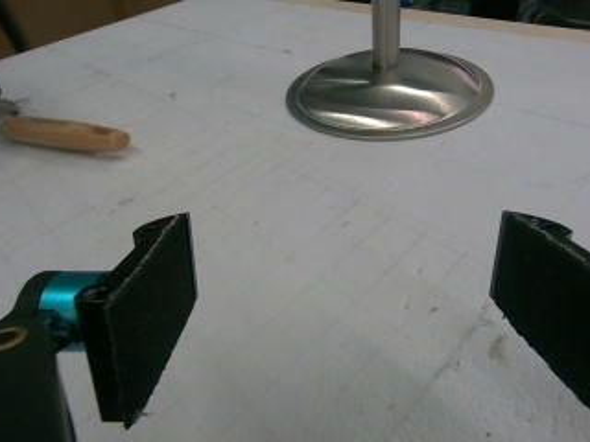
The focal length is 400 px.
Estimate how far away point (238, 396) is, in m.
0.136
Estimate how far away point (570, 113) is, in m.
0.244
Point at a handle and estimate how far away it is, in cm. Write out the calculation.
Pixel: (65, 135)
Edge pixels: (62, 150), (65, 121)
Span in pixels = √((65 - 62)² + (150 - 121)²) = 29 px
Physical span ≈ 2.0 cm
Distance from the camera = focal length · physical span / span in pixels = 400 · 2.0 / 29 = 27.6 cm
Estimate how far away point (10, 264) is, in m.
0.202
